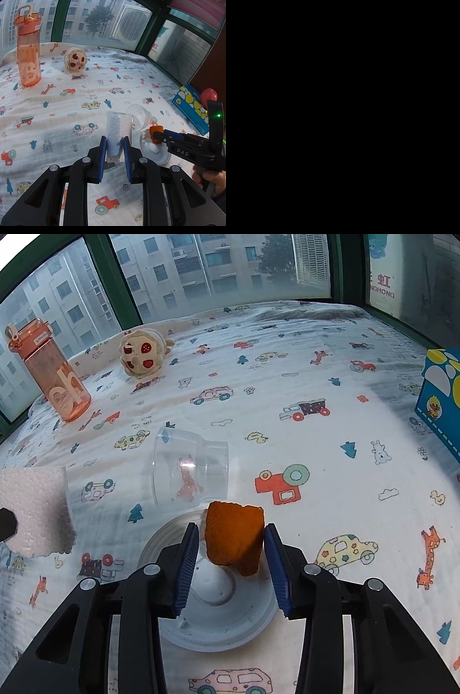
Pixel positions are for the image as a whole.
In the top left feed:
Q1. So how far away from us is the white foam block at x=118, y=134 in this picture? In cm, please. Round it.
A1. About 12 cm

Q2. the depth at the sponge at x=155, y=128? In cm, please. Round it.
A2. About 24 cm

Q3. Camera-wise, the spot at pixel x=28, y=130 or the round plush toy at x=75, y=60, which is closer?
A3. The spot at pixel x=28, y=130

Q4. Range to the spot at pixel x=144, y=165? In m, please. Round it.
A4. About 0.07 m

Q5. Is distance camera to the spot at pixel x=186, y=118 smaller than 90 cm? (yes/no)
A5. Yes

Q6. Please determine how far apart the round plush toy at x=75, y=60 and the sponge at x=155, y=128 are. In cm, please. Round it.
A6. About 31 cm

